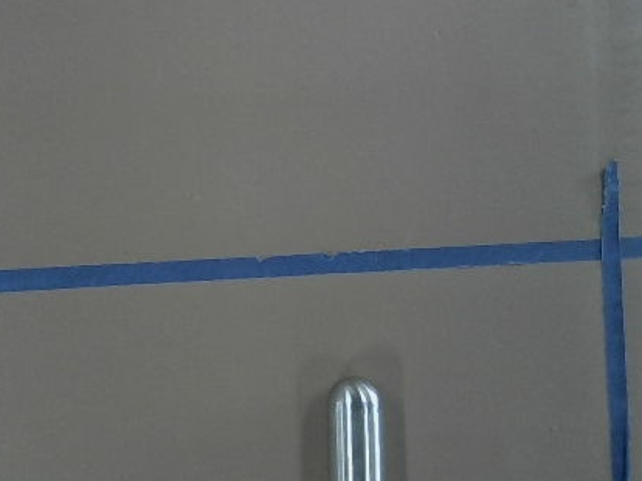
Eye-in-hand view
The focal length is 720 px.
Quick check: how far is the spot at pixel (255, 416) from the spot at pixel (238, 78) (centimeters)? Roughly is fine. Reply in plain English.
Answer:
The distance is about 15 cm.
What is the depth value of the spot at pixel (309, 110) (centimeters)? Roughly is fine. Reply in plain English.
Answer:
Depth: 33 cm.
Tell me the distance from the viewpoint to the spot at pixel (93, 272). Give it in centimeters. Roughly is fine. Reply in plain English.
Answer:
That's 32 cm.
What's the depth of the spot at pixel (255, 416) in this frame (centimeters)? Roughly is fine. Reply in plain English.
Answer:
About 33 cm from the camera.
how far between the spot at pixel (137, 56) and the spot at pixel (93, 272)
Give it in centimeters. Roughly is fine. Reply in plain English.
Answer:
Roughly 10 cm.
